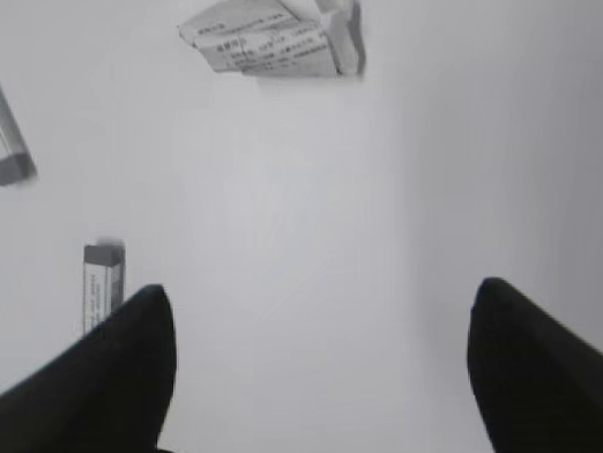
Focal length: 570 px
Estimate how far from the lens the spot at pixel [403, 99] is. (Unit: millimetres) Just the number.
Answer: 262
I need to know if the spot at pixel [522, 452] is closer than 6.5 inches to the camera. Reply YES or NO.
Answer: YES.
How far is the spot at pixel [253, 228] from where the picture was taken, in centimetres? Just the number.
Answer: 29.0
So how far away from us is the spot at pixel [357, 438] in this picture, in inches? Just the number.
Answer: 12.0
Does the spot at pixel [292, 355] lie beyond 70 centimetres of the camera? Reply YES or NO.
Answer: NO.
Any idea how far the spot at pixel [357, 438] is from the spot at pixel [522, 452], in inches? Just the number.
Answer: 8.8
